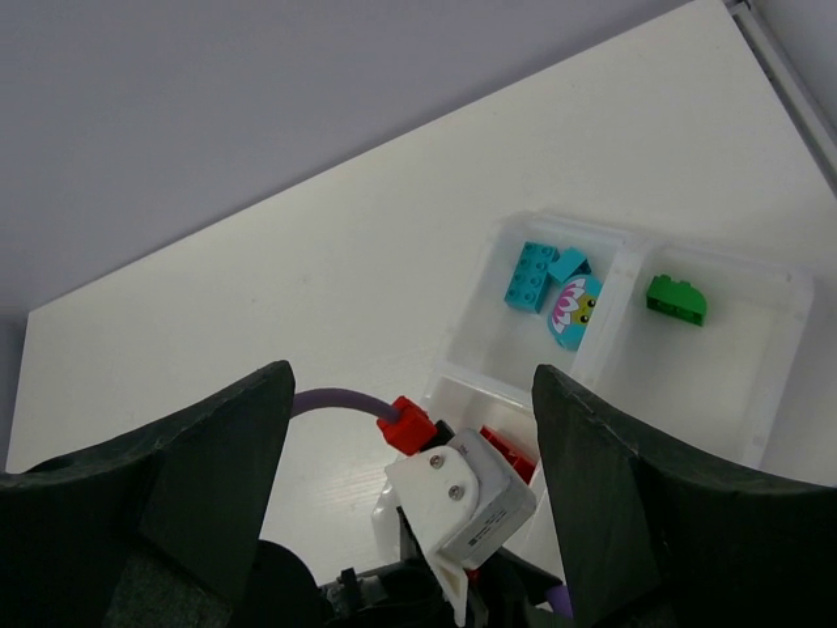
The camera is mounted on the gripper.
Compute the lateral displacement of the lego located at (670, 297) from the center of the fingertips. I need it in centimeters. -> 19.9 cm to the right
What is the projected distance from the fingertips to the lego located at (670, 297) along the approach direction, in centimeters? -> About 19.3 cm
